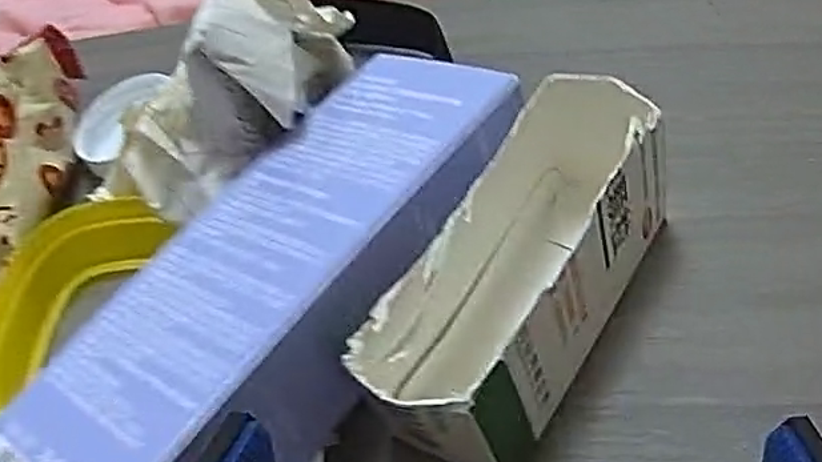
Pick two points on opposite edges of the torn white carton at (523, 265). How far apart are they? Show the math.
Physical span ≈ 8.5 cm
Edge pixels: (409, 443), (636, 91)
Apparent span = √((636 - 409)² + (443 - 91)²) = 419 px
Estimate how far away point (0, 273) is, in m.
0.209
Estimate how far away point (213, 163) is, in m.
0.183
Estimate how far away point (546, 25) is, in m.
0.254
